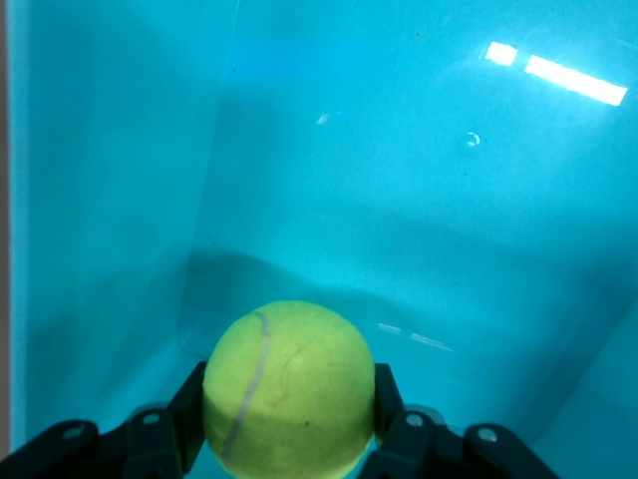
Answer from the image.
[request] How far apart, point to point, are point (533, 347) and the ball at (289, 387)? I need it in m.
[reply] 0.146 m
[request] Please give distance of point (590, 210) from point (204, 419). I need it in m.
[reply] 0.187 m
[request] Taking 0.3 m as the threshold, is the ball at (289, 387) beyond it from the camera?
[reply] no
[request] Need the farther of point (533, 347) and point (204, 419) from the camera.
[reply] point (533, 347)
